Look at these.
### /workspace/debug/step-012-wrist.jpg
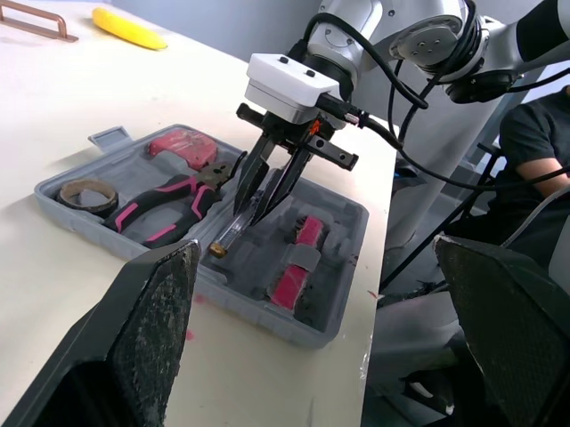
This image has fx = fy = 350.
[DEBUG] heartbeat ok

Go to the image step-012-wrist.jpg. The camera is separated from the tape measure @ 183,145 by 34.3 centimeters.
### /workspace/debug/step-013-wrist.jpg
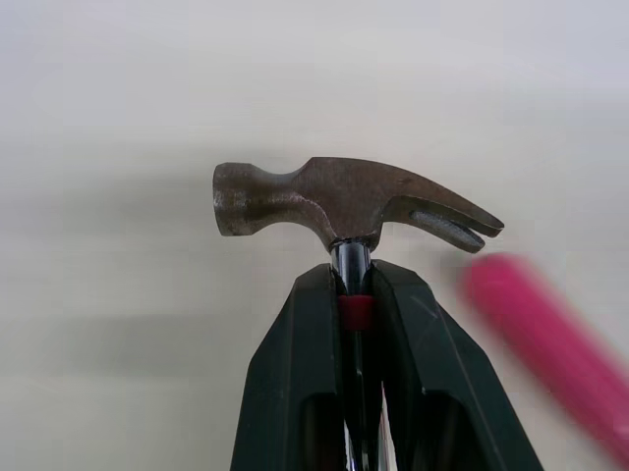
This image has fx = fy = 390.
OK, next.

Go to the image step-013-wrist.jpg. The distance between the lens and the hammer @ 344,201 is 9.7 centimeters.
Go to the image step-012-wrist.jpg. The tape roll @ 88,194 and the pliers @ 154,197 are 4.5 centimeters apart.
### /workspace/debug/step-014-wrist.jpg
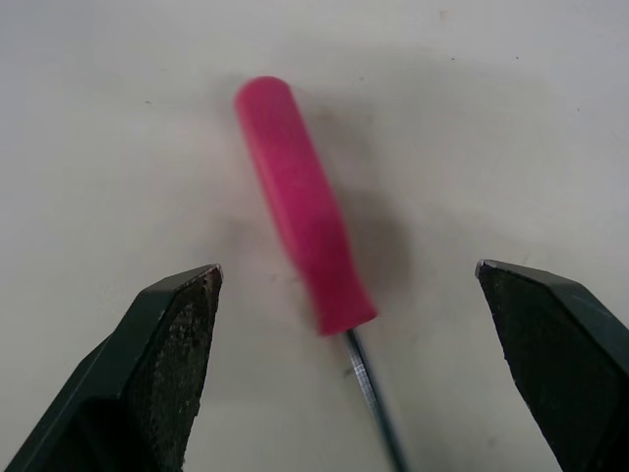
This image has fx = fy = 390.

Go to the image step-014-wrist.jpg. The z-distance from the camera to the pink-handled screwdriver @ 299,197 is 11.4 centimeters.
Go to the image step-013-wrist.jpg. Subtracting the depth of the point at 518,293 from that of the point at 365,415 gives -4.8 centimeters.
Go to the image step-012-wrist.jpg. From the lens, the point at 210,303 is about 22.4 centimeters away.
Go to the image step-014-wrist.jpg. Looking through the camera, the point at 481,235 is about 12.3 centimeters away.
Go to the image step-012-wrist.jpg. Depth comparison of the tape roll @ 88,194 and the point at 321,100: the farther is the tape roll @ 88,194.
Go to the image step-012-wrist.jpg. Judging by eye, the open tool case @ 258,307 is 21.7 centimeters from the camera.
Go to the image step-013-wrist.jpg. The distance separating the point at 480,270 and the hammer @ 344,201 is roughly 6.3 centimeters.
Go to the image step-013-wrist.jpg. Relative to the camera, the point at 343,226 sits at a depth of 9.4 centimeters.
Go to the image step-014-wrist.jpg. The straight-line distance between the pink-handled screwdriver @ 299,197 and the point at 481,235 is 5.9 centimeters.
